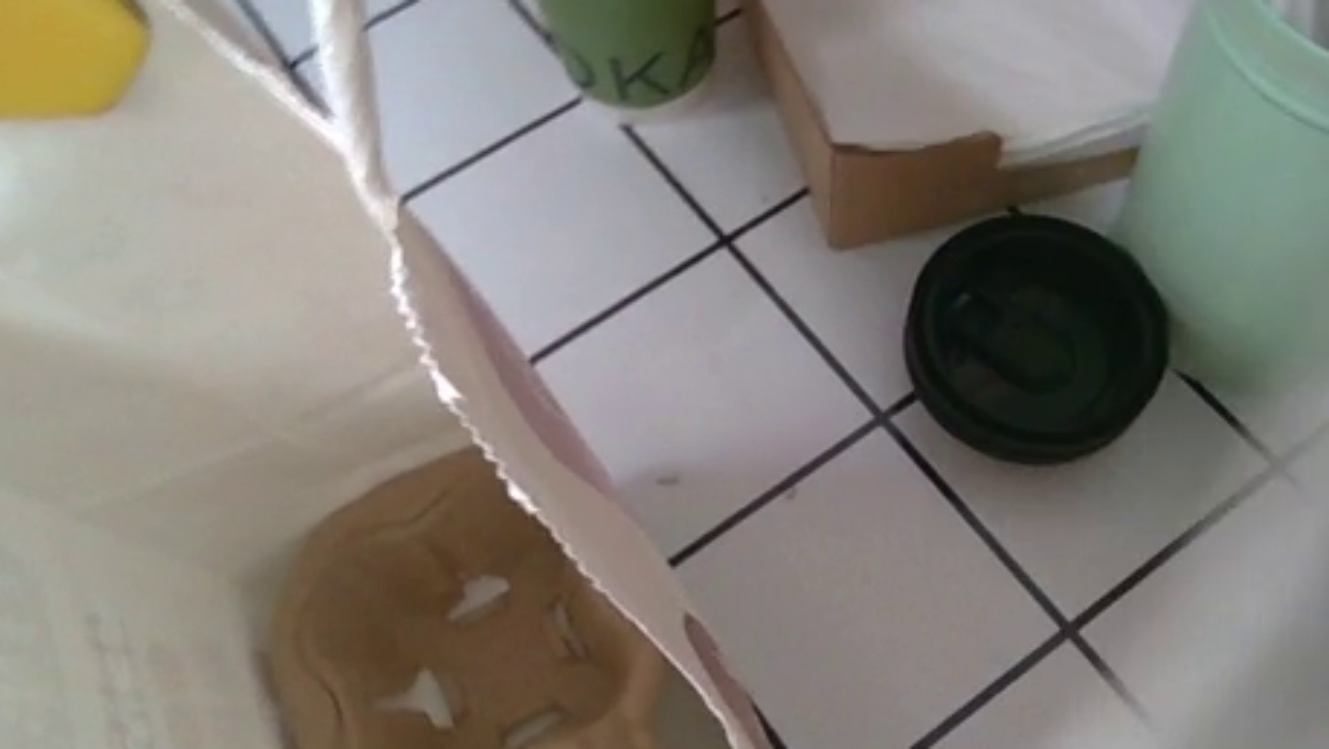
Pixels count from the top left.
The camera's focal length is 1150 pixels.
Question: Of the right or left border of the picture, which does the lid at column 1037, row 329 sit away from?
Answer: Left

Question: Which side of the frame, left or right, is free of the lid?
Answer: Left

